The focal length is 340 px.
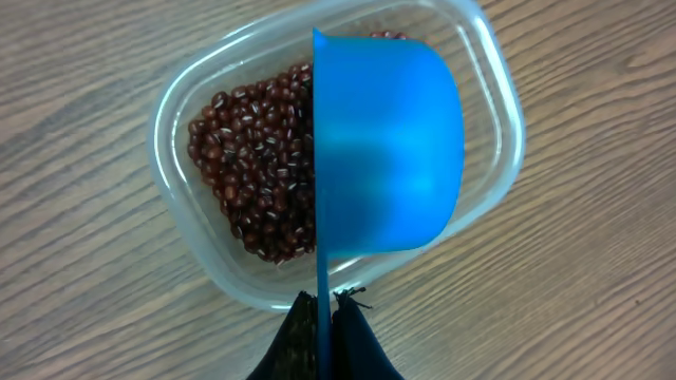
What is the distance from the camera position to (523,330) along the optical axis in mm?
259

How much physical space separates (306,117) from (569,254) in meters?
0.236

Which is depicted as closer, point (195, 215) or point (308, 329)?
point (308, 329)

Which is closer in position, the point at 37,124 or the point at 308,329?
the point at 308,329

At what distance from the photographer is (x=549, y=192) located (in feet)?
0.836

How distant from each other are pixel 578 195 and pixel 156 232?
0.297m

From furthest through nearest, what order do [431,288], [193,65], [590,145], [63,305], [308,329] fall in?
[590,145], [431,288], [63,305], [193,65], [308,329]

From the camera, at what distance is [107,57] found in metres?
0.184

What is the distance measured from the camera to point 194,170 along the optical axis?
14.3 centimetres

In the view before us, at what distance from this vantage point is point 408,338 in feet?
0.778

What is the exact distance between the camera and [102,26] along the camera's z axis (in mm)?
182

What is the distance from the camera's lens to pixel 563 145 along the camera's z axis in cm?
25.4

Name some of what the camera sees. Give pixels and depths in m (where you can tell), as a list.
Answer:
- scoop [386,148]
- tub [494,100]: 0.164 m

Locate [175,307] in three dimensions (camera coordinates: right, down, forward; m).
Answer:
(-0.094, 0.070, 0.201)

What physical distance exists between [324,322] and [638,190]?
0.321 metres

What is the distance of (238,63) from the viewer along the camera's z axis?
5.39 inches

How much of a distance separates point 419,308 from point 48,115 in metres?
0.251

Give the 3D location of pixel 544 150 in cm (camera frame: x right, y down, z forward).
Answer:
(15.5, -2.8, 25.1)
